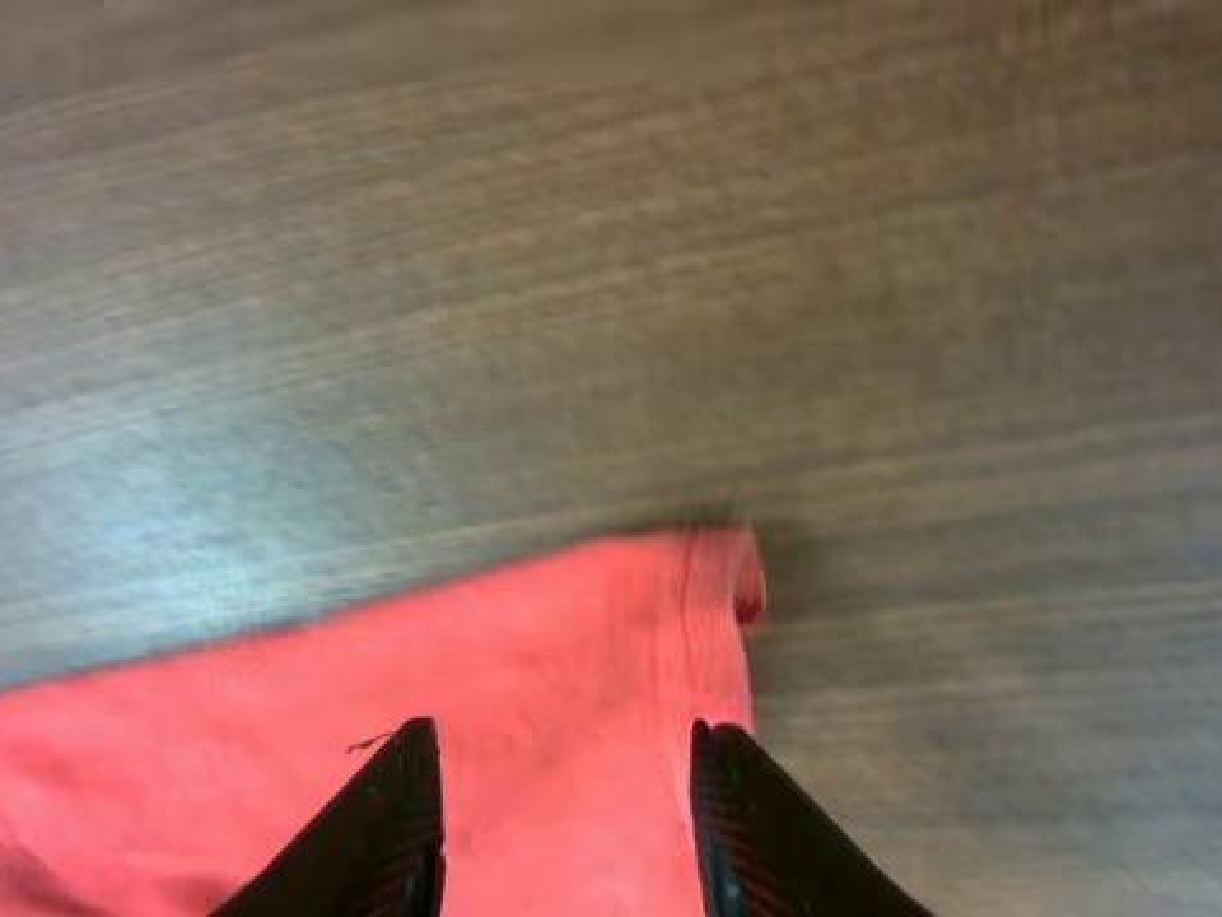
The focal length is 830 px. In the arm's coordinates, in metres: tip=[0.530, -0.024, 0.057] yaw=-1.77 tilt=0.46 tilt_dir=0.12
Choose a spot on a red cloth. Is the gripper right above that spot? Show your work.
Red cloth: pixel (98, 793)
Going straight down, the gripper lands at: (638, 641)
Gap right in the picture ≈ -0.120 m
Gap up in the picture ≈ -0.039 m
Picture right, in the arm's axes = (cos(yaw), sin(yaw)) = (cos(-1.77), sin(-1.77)) = (-0.198, -0.980)
Picture up, in the arm's axes = (-sin(yaw), cos(yaw)) = (0.980, -0.198)
Move = gap right × picture right + gap up × picture up = -0.120 × (-0.198, -0.980) + (-0.039) × (0.980, -0.198) = (-0.014, 0.125) m
Goal = tip + move = (0.530, -0.024) + (-0.014, 0.125) = (0.516, 0.101) m
Length of the move = √((-0.014)² + 0.125²) = 0.126 m
Lined up (within 0.02 m)? 0.126 ≥ 0.02, so no
